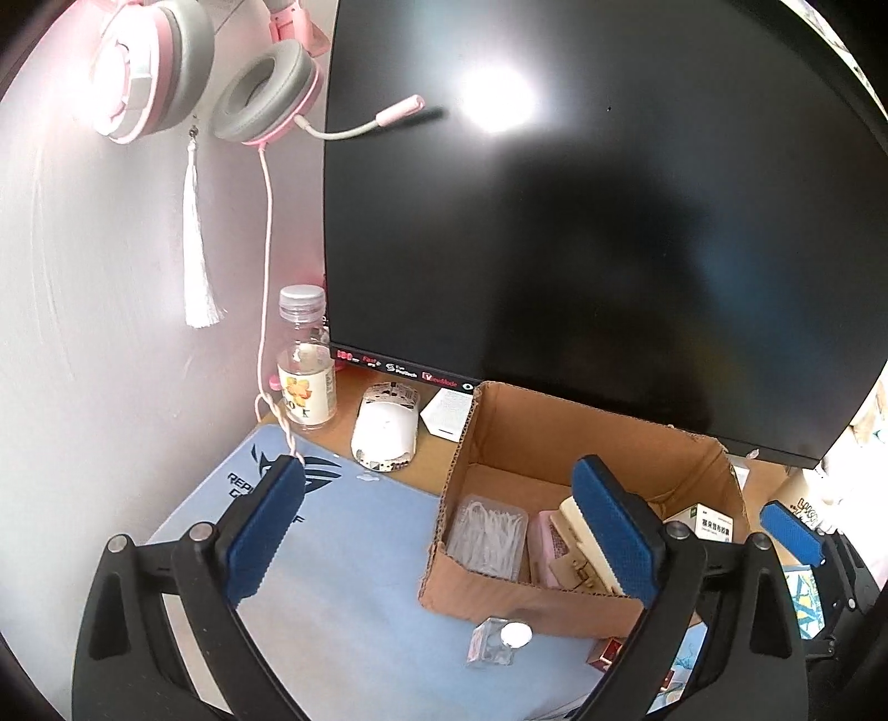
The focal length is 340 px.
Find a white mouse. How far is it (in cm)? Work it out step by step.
Pixel: (383, 439)
Opposite edges: (355, 424), (417, 430)
Apparent span = √((417 - 355)² + (430 - 424)²) = 62 px
True span ≈ 6.1 cm
Distance = focal length × true span / apparent span = 340 × 6.1 / 62 = 33.5 cm
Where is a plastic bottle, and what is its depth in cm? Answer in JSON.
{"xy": [306, 374], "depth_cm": 29.3}
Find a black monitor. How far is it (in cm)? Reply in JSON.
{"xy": [633, 206], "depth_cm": 16.7}
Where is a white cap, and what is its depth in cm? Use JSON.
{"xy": [516, 634], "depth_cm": 13.5}
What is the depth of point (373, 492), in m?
0.288
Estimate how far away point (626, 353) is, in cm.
22.5
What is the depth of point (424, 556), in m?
0.241
